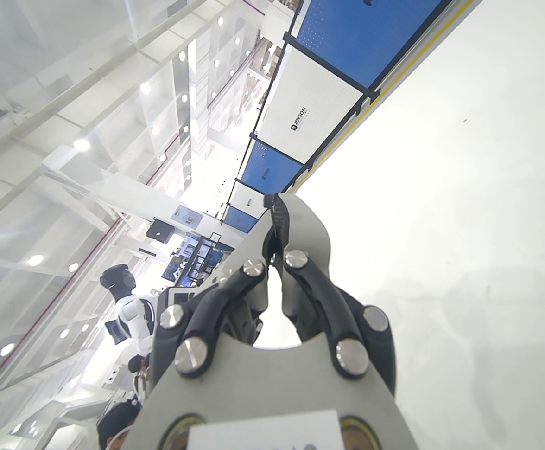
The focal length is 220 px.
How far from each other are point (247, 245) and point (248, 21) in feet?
28.729

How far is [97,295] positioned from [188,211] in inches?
155.49

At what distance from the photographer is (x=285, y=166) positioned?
3332 mm

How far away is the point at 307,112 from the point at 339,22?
2.893 feet

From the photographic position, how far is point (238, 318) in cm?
8.9

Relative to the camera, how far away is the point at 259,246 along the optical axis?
0.353ft

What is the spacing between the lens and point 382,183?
0.949 ft

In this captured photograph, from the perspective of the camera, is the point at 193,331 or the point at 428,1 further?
the point at 428,1

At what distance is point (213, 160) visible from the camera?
6.853 meters

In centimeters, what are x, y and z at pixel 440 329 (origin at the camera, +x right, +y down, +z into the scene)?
(12.2, 7.4, 15.0)

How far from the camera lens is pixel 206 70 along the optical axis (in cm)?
613.5

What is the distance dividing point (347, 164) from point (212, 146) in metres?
7.284

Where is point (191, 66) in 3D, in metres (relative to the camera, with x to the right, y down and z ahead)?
(-2.286, -4.604, 5.786)

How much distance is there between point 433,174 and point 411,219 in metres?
0.052

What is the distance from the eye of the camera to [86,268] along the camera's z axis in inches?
230.98

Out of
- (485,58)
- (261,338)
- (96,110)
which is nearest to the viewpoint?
(485,58)

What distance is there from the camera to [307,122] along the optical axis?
99.86 inches

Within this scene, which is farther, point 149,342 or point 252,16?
point 252,16

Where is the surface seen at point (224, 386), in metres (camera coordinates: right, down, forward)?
(-0.013, 0.046, 0.064)

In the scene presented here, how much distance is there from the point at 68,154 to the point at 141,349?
15.204 feet

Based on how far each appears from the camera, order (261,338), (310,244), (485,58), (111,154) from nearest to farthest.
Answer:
(310,244) → (485,58) → (261,338) → (111,154)

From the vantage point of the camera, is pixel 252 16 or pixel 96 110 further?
pixel 252 16

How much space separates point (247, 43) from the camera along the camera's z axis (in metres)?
6.407
